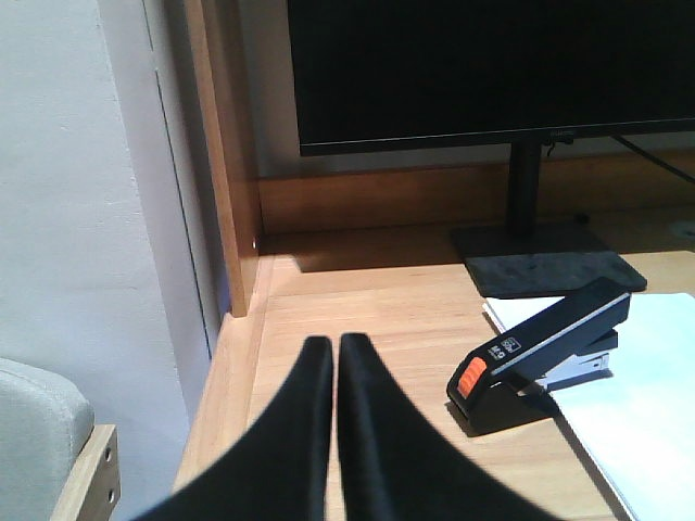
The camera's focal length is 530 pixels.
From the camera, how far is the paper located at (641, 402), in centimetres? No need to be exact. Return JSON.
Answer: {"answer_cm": 41}
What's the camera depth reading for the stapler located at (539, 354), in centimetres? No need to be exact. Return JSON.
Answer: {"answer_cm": 39}
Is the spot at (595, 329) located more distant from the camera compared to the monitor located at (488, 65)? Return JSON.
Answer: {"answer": false}
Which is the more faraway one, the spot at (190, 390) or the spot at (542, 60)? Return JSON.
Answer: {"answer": "spot at (190, 390)"}
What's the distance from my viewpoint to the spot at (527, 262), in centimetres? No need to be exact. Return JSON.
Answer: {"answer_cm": 63}
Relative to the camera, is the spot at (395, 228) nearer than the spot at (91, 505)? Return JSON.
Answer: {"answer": false}
